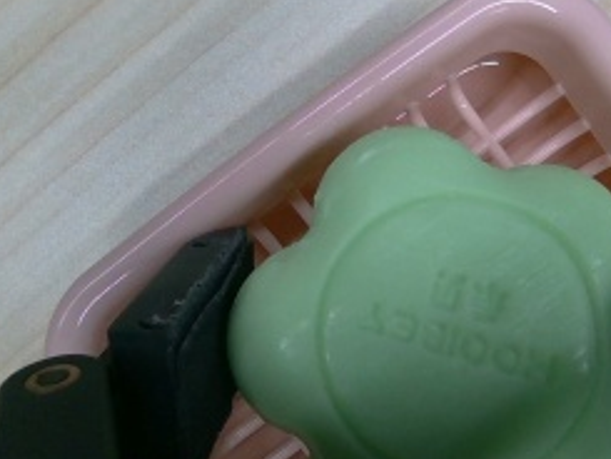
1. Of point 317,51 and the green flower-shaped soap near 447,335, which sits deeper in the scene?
Point 317,51.
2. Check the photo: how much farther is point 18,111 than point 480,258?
About 6.6 centimeters.
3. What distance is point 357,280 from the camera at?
About 7.3 centimeters.
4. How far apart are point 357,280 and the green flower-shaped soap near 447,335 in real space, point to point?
About 1.4 centimeters.
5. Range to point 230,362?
About 8.1 centimeters.
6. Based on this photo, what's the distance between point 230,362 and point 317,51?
About 8.0 centimeters.
